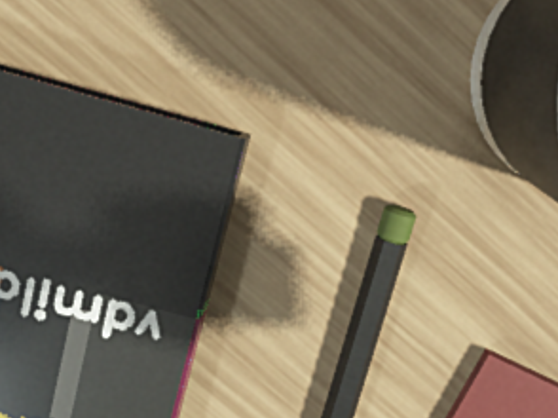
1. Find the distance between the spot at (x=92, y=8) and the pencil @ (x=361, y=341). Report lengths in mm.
107 millimeters
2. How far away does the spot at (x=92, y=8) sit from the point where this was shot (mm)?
187 millimeters
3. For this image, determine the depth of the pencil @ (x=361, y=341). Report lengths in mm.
190 millimeters
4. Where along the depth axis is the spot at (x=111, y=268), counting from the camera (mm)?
189 millimeters
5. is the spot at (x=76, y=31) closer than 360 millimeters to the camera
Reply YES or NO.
YES
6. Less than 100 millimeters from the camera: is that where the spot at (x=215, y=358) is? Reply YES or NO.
NO
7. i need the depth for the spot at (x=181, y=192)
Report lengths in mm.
183 millimeters
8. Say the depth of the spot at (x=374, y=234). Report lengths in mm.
193 millimeters
